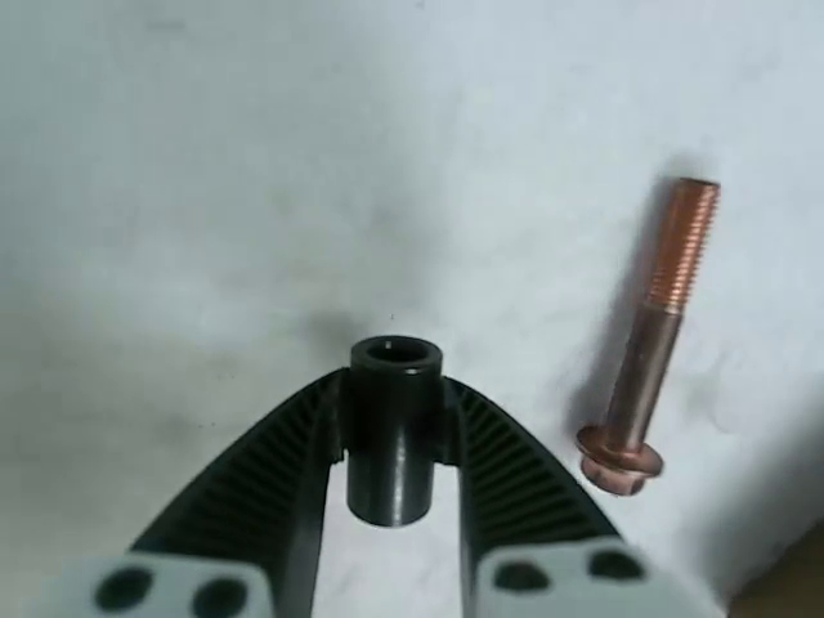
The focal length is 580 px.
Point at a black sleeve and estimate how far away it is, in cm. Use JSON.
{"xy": [393, 444], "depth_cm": 12.0}
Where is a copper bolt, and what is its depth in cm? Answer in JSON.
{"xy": [650, 343], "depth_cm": 12.9}
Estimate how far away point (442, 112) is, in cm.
12.4
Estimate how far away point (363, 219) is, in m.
0.130
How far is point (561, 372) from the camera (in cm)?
13.9
